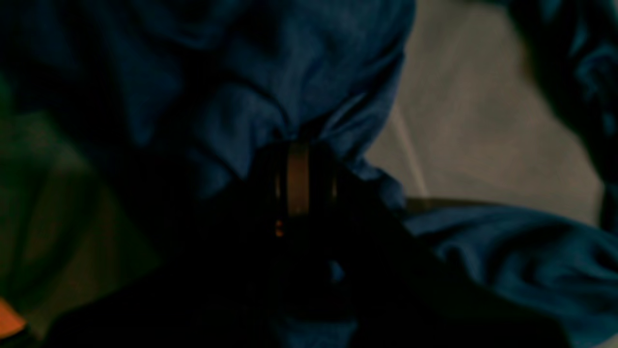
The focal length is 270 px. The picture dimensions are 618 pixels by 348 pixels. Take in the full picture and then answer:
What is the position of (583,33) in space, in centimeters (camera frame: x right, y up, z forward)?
(12.5, 6.4, 11.8)

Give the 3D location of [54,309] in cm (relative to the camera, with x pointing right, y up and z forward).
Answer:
(-14.7, -7.8, 15.0)

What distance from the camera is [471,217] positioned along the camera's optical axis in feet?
0.419

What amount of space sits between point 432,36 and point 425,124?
42 millimetres

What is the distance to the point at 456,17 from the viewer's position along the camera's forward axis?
0.409ft

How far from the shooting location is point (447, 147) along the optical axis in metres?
0.132

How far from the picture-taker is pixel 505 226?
12.7cm

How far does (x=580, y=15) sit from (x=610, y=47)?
0.020 meters

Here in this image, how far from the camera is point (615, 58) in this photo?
116 millimetres

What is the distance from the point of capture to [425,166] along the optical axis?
0.133m

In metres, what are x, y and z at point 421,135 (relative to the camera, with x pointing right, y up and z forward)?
(0.055, 0.020, 0.131)

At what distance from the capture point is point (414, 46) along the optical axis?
0.126 metres

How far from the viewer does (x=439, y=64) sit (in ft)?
0.418

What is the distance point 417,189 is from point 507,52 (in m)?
0.079

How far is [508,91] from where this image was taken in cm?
13.0

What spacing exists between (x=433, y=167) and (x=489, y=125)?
1.36 inches

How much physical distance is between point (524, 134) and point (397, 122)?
0.214 feet

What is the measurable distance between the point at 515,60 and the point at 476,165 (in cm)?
5.4
